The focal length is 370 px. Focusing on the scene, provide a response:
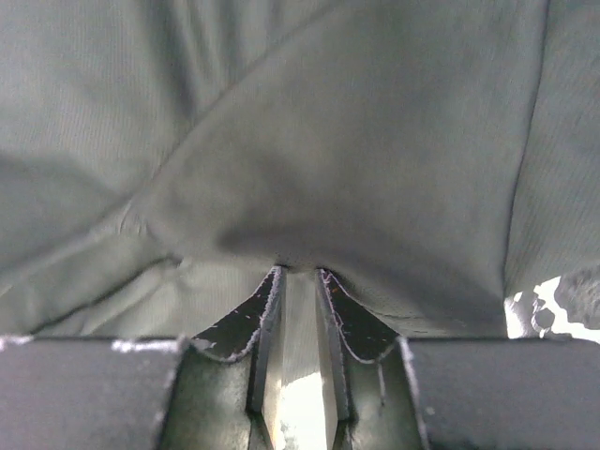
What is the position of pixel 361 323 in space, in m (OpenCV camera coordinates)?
(0.014, 0.023, 0.090)

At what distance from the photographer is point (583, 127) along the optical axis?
5.11 inches

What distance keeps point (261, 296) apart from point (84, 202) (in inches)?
4.73

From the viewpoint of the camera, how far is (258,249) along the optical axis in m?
0.169

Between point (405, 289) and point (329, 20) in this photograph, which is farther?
point (405, 289)

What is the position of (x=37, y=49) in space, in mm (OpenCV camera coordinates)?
(-113, -76, 154)

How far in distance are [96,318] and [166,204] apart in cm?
9.9

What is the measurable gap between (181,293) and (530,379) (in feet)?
0.608

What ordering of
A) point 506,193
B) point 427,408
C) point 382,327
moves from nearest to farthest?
point 427,408, point 382,327, point 506,193

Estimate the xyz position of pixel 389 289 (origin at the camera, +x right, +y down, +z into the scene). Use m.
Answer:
(0.038, 0.027, 0.163)

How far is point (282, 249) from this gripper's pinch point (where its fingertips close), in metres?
0.022

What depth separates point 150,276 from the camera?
191mm

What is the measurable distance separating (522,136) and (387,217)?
0.058 metres

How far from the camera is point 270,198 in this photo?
160mm

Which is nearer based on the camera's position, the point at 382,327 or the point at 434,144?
the point at 382,327

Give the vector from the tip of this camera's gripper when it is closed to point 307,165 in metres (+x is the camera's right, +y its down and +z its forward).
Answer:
(0.004, -0.046, 0.005)

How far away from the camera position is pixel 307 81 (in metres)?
0.141

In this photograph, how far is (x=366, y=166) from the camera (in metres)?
0.151

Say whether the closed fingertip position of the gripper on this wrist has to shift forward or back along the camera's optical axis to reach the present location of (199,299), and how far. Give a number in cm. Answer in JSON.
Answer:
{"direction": "forward", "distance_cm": 4.6}

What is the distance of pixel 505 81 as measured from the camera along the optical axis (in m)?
0.129

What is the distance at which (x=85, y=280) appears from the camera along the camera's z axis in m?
0.201

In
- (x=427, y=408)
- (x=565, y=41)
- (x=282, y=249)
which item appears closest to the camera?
(x=427, y=408)

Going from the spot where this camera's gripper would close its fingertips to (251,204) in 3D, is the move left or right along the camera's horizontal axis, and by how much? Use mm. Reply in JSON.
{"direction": "left", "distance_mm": 21}

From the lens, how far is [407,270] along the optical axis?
16.2 centimetres

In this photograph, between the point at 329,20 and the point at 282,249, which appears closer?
the point at 329,20

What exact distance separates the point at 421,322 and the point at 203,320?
113mm

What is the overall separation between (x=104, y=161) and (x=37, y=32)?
0.185 ft
